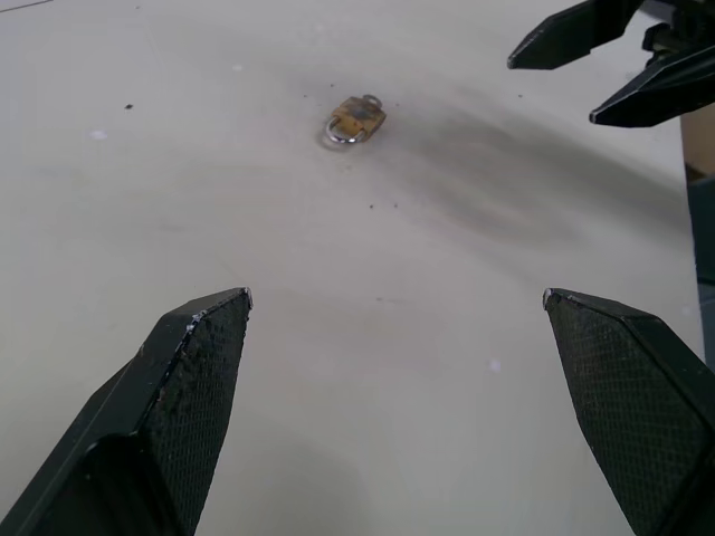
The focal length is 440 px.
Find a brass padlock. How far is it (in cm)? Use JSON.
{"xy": [355, 120], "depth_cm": 24.0}
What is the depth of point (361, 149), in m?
0.233
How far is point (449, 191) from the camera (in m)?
0.230
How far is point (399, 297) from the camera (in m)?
0.174
